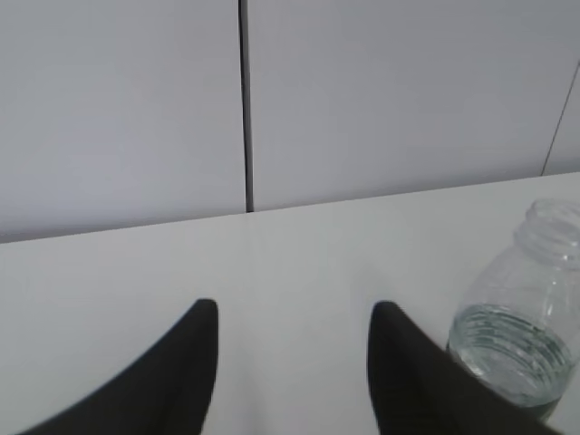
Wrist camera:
| end-effector offset to the bottle @ <514, 334> (centimetres; positive means right and up and forward) | 10.8, -6.9, 8.4 |
